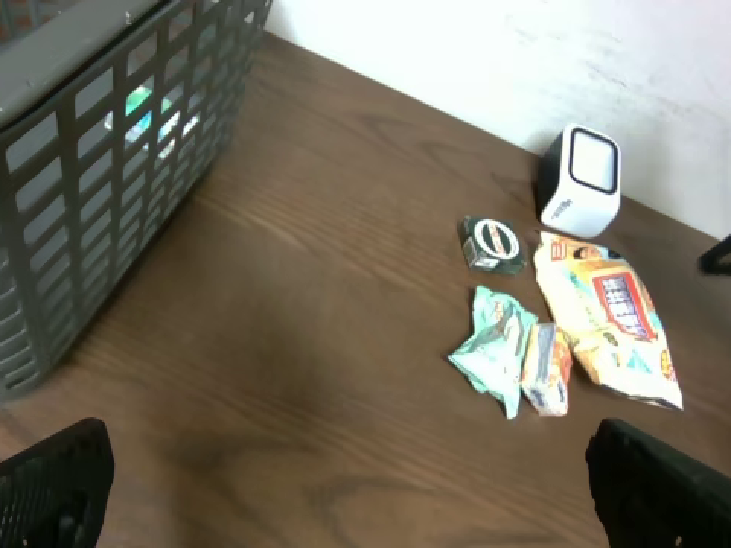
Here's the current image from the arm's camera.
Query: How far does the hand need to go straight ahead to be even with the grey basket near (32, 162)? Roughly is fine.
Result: Around 107 millimetres.
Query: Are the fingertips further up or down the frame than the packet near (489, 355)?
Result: Down.
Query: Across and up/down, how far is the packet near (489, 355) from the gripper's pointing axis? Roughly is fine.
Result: Right by 128 millimetres, down by 189 millimetres.
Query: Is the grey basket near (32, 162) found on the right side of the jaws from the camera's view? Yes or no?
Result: No.
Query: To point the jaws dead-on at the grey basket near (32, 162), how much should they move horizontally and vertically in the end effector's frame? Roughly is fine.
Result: Left by 113 millimetres, up by 31 millimetres.
